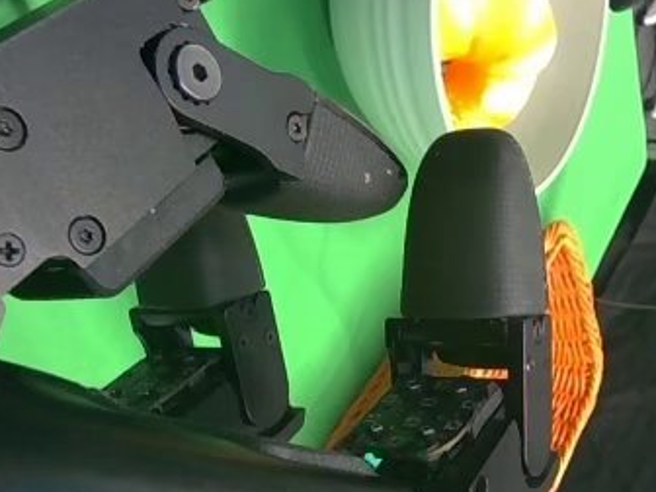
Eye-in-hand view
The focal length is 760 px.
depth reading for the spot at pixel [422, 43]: 34 centimeters.
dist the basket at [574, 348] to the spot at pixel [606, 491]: 49 centimeters.
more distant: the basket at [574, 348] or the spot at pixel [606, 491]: The spot at pixel [606, 491].
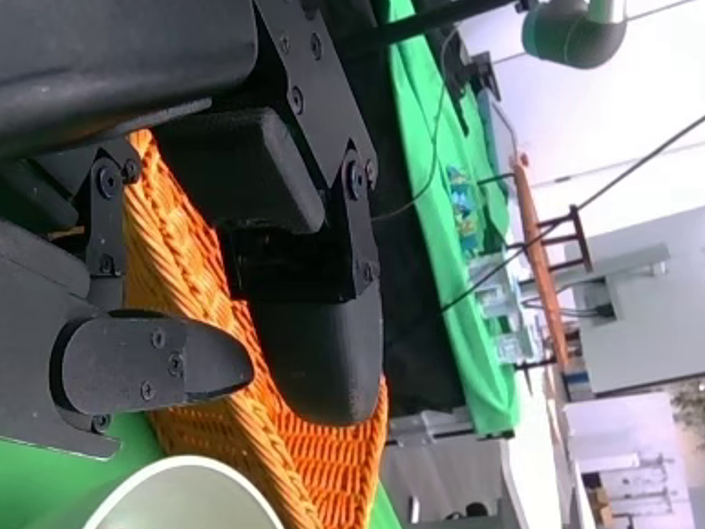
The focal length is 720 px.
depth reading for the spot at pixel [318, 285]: 14 centimeters.
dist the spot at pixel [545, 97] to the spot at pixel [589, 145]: 18 centimeters.
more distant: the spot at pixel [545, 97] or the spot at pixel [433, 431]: The spot at pixel [545, 97].
